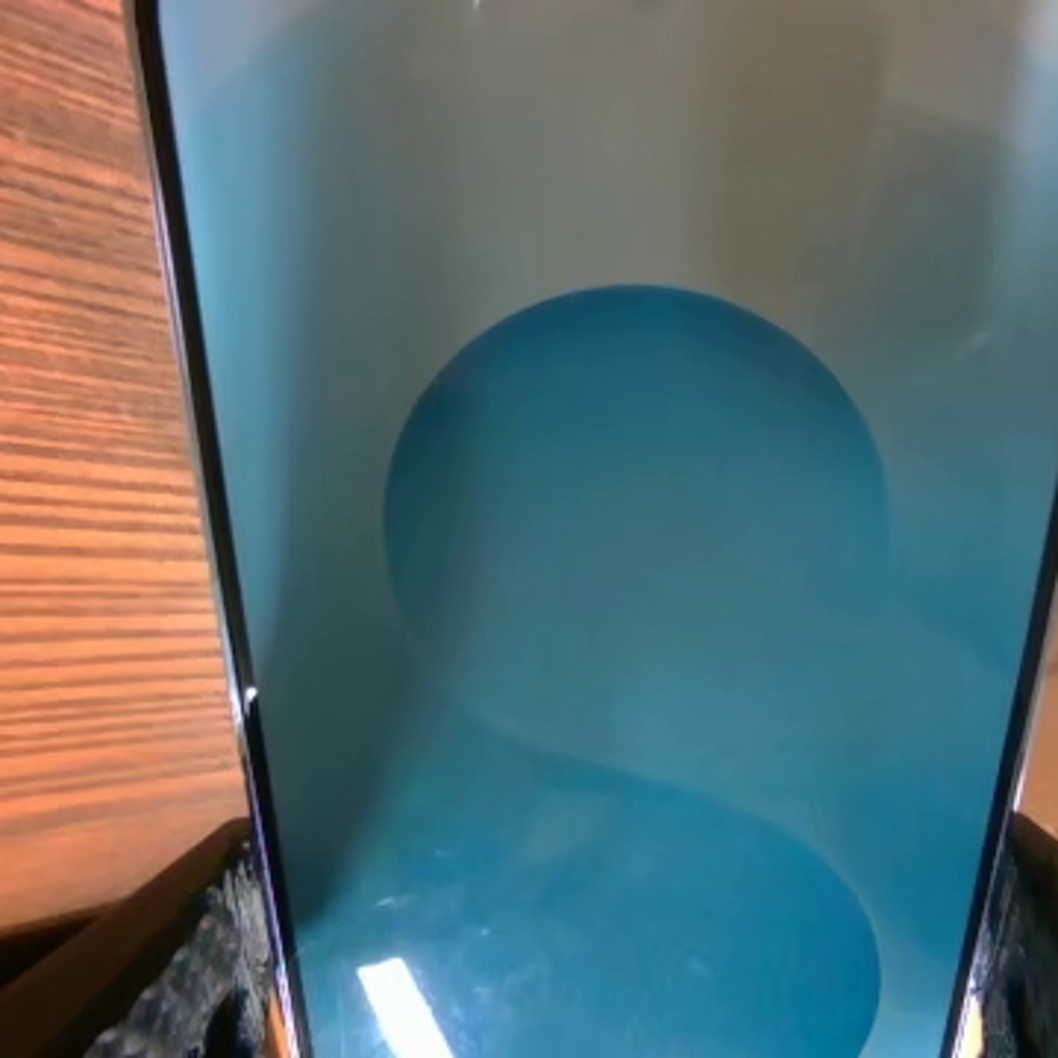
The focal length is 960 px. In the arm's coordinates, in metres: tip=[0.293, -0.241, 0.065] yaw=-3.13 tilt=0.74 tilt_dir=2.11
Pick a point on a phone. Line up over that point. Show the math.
Phone: pixel (645, 265)
Going straight down, the gripper lands at: (615, 867)
Offset right in the image ≈ 0.017 m
Offset up in the image ≈ 0.047 m
Image right, in the arm's axes = (cos(yaw), sin(yaw)) = (cos(-3.13), sin(-3.13)) = (-1.000, -0.012)
Image up, in the arm's axes = (-sin(yaw), cos(yaw)) = (0.012, -1.000)
Move = offset right × image right + offset up × image up = 0.017 × (-1.000, -0.012) + 0.047 × (0.012, -1.000) = (-0.016, -0.047) m
Goal = tip + move = (0.293, -0.241) + (-0.016, -0.047) = (0.277, -0.288) m
Length of the move = √((-0.016)² + (-0.047)²) = 0.050 m
Lined up before the move (within 0.02 m)? 0.050 ≥ 0.02, so no
